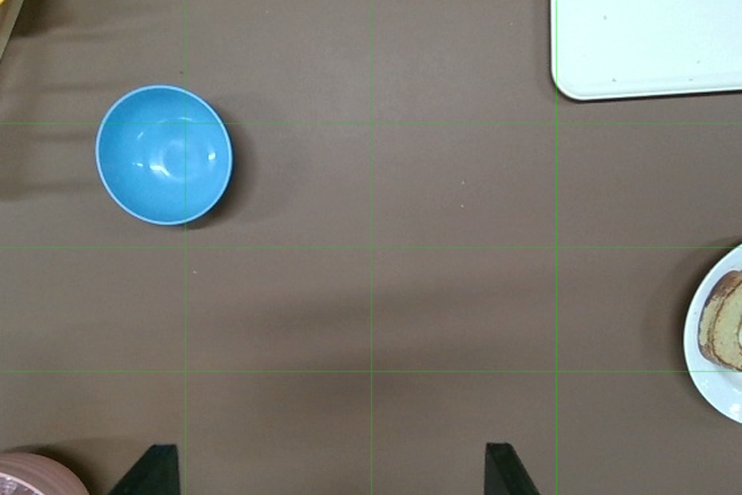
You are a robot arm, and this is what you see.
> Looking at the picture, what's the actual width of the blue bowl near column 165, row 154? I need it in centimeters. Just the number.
13.4
